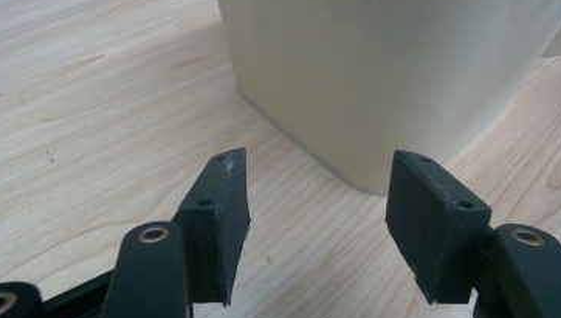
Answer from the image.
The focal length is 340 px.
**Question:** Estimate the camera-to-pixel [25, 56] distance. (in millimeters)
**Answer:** 269 millimeters

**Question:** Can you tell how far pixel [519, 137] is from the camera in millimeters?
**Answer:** 190 millimeters

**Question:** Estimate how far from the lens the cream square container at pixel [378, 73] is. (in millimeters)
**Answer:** 119 millimeters

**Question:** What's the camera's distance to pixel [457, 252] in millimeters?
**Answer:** 75 millimeters

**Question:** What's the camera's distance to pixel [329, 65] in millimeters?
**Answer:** 134 millimeters

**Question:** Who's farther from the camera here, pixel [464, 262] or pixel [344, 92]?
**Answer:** Pixel [344, 92]

